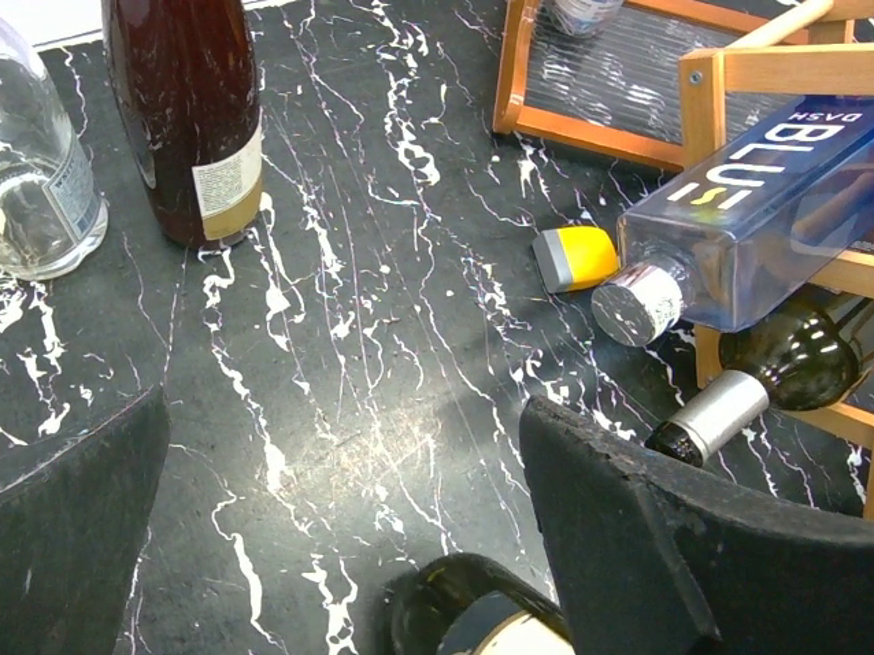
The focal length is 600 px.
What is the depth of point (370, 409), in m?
0.386
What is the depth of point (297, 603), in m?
0.341
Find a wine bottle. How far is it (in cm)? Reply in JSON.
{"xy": [180, 55], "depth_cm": 25.6}
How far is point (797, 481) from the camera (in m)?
0.406
